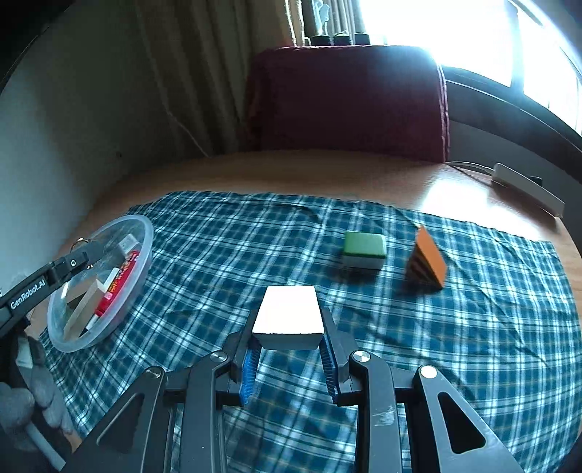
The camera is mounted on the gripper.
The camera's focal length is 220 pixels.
[request] To get to the white-topped block at column 287, row 322, which way along the depth axis does the plaid cloth at column 235, row 257 move, closer to the camera or farther from it?
[reply] Closer
[request] In the robot's view, is the white-topped block at column 287, row 322 wider than 5 centimetres? Return a boolean.
[reply] False
